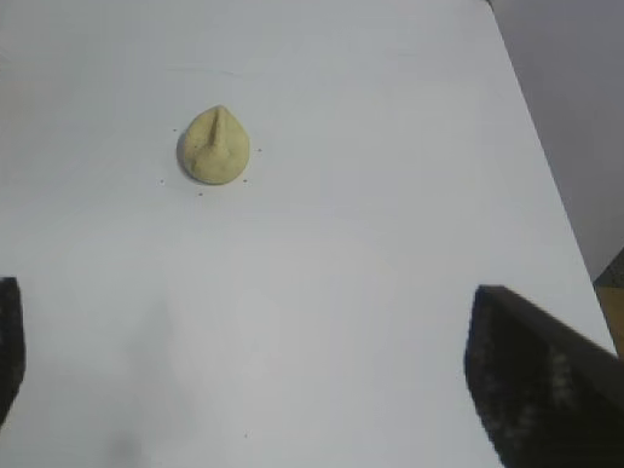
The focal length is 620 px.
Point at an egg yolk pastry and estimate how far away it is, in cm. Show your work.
Location: (214, 145)
Edges: (188, 176), (240, 123)
Span in the image = sqrt((240 - 188)^2 + (176 - 123)^2) = 74 px
True span: about 5.7 cm
Depth = focal length * true span / span in the image = 620 * 5.7 / 74 = 47.8 cm
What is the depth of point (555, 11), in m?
0.625
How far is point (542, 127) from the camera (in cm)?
73.2
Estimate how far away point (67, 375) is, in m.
0.367
